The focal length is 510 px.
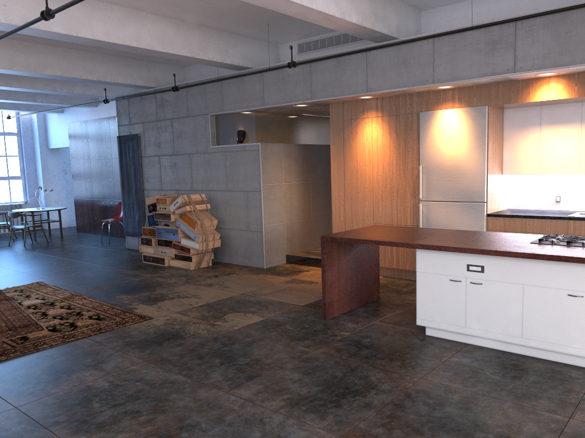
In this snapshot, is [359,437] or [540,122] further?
[540,122]

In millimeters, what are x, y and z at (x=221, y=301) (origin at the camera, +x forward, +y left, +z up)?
(6619, 1204, -943)

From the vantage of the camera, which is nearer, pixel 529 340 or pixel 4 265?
pixel 529 340

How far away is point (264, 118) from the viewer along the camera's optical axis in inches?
346

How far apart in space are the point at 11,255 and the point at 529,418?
11.0m

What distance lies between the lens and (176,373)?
4.33 meters

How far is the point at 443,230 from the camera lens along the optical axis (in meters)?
5.81

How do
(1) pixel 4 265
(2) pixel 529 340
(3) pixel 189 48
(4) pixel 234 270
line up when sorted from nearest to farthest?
(2) pixel 529 340
(3) pixel 189 48
(4) pixel 234 270
(1) pixel 4 265

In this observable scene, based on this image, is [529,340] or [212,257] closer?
[529,340]

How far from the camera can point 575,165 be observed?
644 cm

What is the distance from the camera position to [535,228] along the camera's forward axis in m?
6.31

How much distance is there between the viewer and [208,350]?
4863mm

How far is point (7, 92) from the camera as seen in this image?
11858mm

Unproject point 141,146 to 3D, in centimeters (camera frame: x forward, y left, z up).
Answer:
(1063, 362, 176)

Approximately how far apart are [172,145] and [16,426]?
717 centimetres

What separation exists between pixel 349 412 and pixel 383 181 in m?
4.58

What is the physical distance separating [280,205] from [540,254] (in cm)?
540

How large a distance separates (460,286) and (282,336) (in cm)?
185

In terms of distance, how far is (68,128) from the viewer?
47.9ft

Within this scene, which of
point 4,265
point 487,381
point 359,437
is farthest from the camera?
point 4,265

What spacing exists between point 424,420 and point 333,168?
5.28 meters

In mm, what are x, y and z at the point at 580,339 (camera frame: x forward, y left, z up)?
(4169, -2194, -905)

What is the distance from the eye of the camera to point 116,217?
1279 cm
